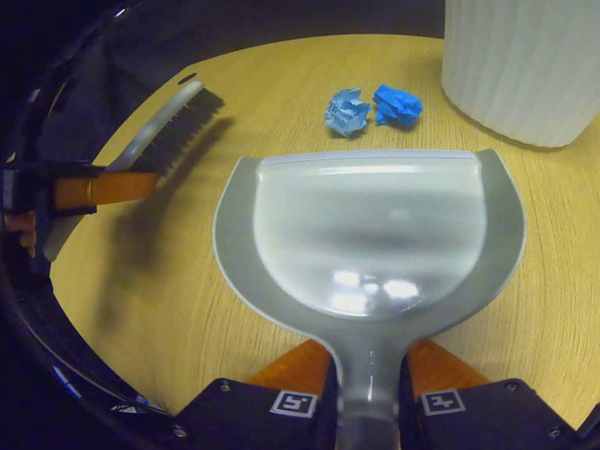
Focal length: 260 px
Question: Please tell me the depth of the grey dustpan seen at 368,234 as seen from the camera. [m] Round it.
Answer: The depth is 0.16 meters.

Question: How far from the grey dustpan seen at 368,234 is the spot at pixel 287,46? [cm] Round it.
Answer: approx 46 centimeters

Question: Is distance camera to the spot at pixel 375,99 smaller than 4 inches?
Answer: no

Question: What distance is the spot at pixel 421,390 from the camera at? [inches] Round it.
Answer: The spot at pixel 421,390 sits about 3 inches away.

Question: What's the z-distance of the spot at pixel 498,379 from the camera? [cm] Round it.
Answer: Maybe 9 centimeters.

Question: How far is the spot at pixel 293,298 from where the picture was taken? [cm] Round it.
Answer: Roughly 16 centimeters.

